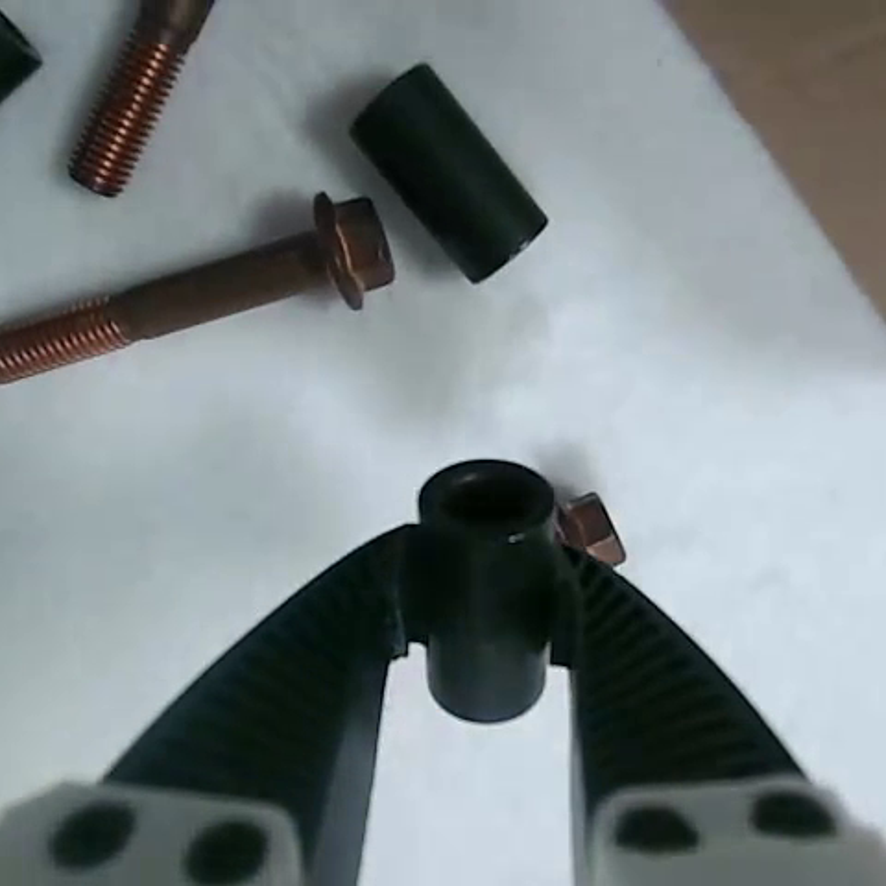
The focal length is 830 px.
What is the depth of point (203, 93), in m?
0.140
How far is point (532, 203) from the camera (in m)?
0.138
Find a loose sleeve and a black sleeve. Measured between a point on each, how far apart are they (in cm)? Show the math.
Loose sleeve: pixel (447, 172), depth ≈ 13.4 cm
Black sleeve: pixel (486, 586), depth ≈ 11.2 cm
Offset across the image ≈ 6.3 cm
Depth offset = 13.4 - 11.2 = 2.2 cm
Straight-line distance = √(offset across the image² + depth offset²) = √(6.3² + 2.2²) = 6.7 cm
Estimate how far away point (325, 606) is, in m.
0.111
